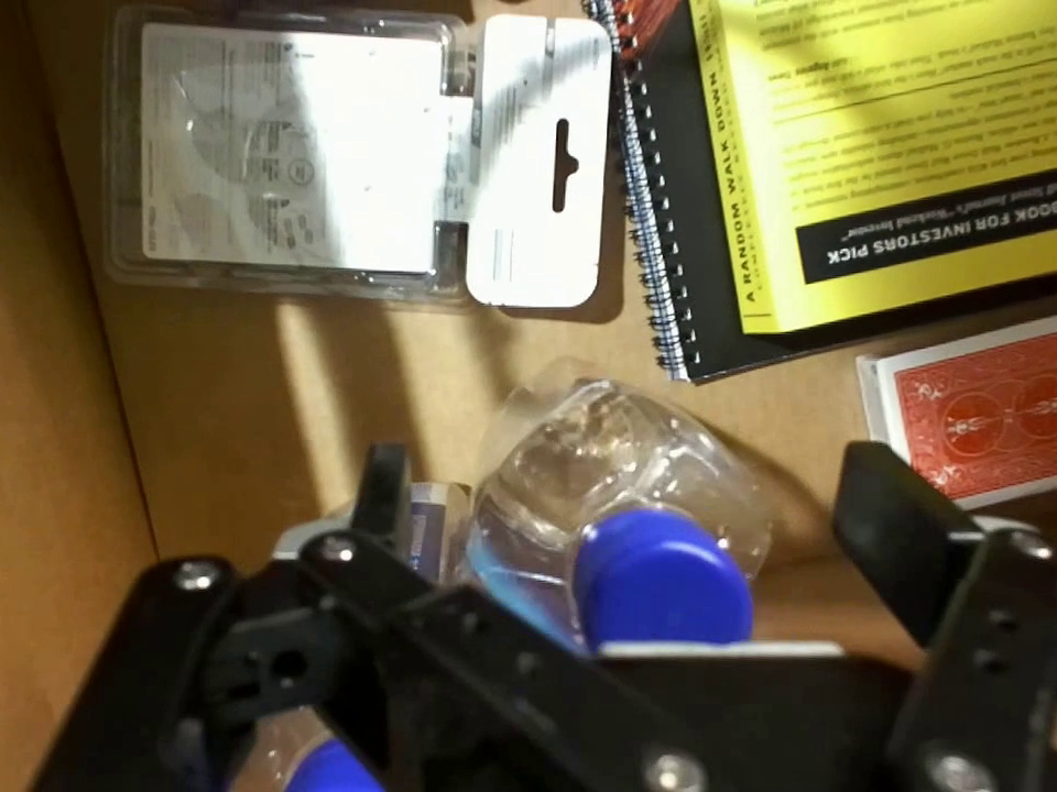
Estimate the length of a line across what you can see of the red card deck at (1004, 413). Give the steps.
Real size: about 6.5 cm
Edge pixels: (986, 332), (1024, 496)
Apparent size = sqrt((1024 - 986)^2 + (496 - 332)^2) = 168 px
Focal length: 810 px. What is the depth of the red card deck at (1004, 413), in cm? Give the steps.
Distance = focal length * real size / apparent size = 810 * 6.5 / 168 = 31.3 cm
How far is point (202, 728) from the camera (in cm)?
8.6
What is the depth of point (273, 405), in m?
0.314
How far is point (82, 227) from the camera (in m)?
0.304
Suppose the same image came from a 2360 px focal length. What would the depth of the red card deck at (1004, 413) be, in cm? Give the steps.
Distance = focal length * real size / apparent size = 2360 * 6.5 / 168 = 91.3 cm
